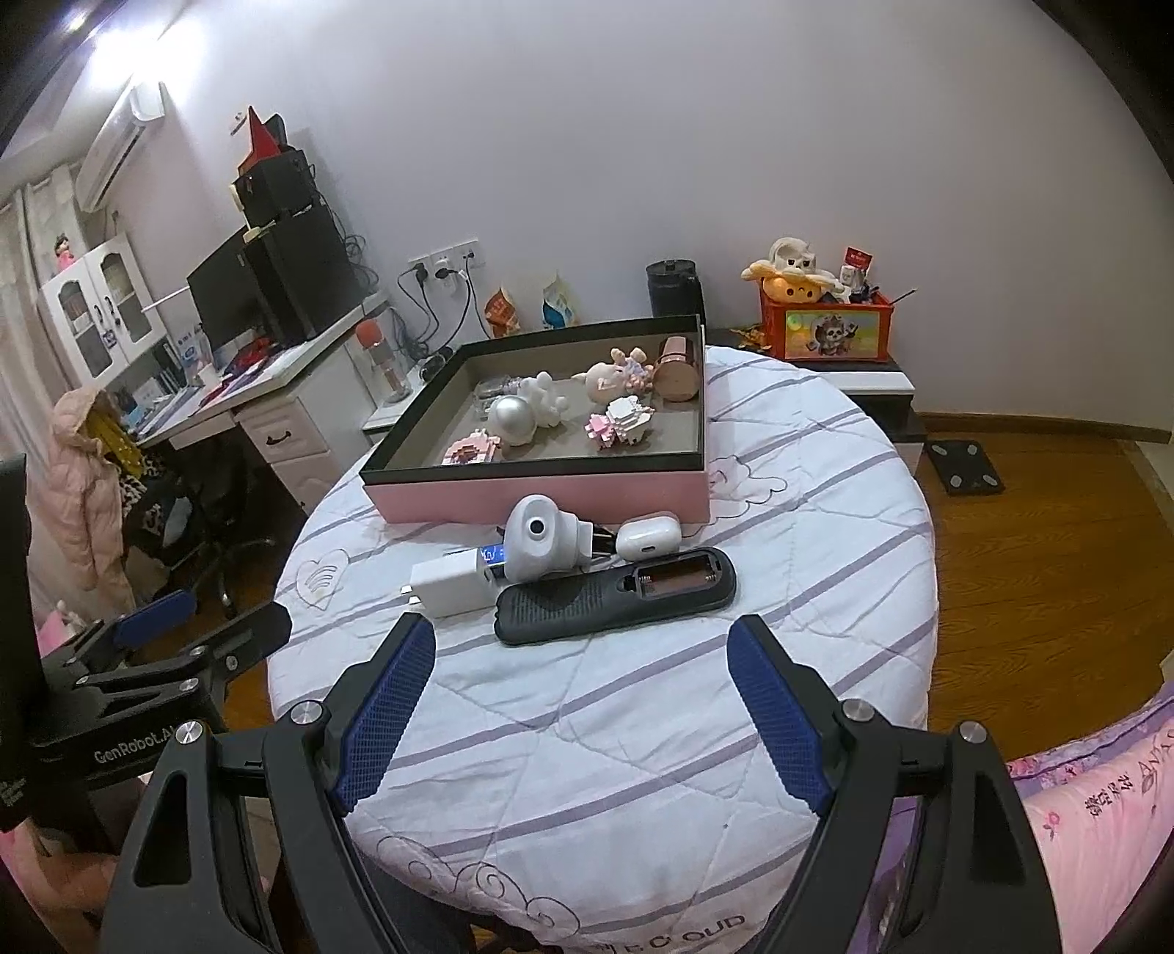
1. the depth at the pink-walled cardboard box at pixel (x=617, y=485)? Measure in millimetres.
about 300 mm
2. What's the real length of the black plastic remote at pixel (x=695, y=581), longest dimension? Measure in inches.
about 5.9 in
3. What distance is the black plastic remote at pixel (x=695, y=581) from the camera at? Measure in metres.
about 0.262 m
